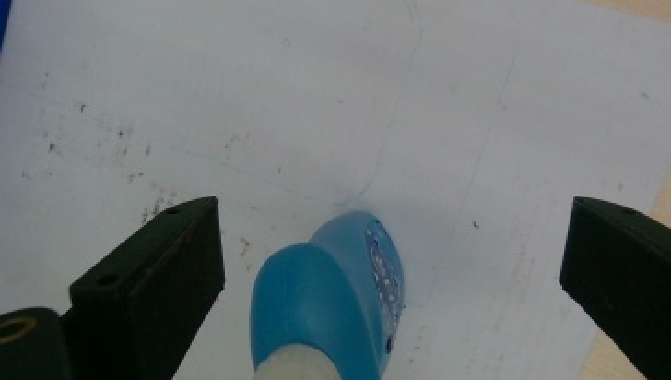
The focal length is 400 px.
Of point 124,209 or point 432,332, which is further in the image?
point 124,209

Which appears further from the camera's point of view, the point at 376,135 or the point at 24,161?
the point at 24,161

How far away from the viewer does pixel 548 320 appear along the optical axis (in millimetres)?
294

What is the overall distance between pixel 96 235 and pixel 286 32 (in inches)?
10.08

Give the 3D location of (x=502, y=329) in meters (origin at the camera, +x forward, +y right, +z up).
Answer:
(0.302, 0.129, -0.107)

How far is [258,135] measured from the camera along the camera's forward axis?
13.38 inches

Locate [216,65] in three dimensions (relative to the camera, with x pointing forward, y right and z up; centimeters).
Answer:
(34.5, -10.1, 10.6)

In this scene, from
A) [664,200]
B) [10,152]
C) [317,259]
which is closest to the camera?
[317,259]

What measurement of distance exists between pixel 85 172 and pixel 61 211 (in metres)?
0.047

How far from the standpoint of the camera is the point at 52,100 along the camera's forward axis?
15.21 inches

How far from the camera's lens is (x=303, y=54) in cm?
32.8

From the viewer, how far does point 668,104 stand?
0.269 meters

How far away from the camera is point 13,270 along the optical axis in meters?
0.407

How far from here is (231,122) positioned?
34.5cm

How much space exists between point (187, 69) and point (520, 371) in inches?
14.49

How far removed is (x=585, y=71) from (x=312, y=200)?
8.91 inches

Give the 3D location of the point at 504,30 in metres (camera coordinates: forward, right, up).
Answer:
(0.291, 0.125, 0.118)

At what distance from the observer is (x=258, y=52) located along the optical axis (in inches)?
13.24

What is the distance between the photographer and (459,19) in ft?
0.979

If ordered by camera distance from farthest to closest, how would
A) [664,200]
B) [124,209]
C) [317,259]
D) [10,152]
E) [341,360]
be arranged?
[10,152] → [124,209] → [664,200] → [317,259] → [341,360]

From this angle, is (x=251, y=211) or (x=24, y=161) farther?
(x=24, y=161)

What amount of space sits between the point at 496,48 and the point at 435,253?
16.2 centimetres

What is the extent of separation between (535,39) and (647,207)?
14.6cm
